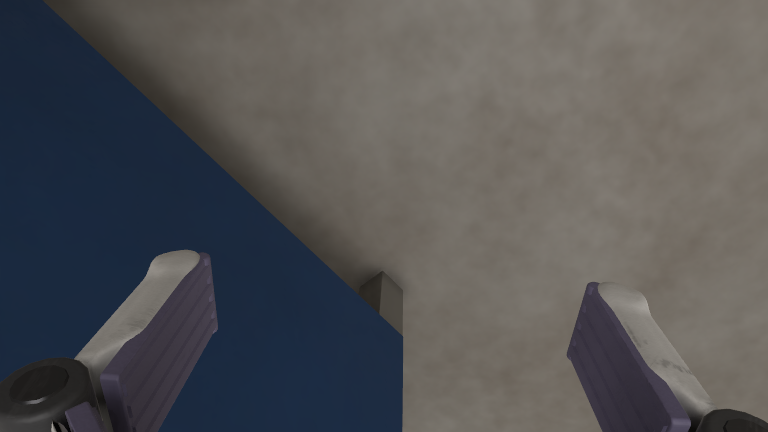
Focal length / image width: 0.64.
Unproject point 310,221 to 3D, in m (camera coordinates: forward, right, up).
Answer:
(1.048, -0.154, -0.012)

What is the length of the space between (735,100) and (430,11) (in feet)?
1.88

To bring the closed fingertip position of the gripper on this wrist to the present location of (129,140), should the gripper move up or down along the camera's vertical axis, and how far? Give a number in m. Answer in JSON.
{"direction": "up", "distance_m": 0.124}

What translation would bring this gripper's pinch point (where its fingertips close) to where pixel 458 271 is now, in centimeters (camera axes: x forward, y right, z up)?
(95.4, 15.9, -9.7)

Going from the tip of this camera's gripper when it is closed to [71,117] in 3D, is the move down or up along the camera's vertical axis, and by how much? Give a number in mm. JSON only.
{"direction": "up", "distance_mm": 143}

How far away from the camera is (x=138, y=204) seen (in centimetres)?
60.6

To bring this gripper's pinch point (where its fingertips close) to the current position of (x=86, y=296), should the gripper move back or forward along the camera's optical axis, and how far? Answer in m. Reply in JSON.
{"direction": "forward", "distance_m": 0.343}

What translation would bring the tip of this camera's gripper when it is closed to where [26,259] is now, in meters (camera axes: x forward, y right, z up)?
(0.318, -0.326, -0.016)

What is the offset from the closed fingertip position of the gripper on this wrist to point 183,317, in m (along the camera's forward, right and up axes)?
(-0.018, -0.049, 0.000)

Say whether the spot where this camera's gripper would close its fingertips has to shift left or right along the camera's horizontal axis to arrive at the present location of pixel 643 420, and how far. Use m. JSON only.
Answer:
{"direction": "right", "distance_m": 0.048}

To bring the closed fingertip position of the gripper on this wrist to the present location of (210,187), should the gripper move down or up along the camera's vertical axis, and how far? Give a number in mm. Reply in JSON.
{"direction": "up", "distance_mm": 66}

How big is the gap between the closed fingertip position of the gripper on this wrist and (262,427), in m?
0.48

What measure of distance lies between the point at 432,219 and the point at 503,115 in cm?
25.1

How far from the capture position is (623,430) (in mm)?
104

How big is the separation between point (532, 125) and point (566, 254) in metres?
0.30

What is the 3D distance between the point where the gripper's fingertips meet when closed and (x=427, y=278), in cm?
97.6

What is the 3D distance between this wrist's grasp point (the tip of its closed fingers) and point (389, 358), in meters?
0.75

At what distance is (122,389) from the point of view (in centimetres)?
9.2

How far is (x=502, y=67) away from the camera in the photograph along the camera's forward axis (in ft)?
2.92

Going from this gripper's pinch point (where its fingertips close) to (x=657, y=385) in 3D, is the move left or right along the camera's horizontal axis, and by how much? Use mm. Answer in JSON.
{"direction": "right", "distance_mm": 50}
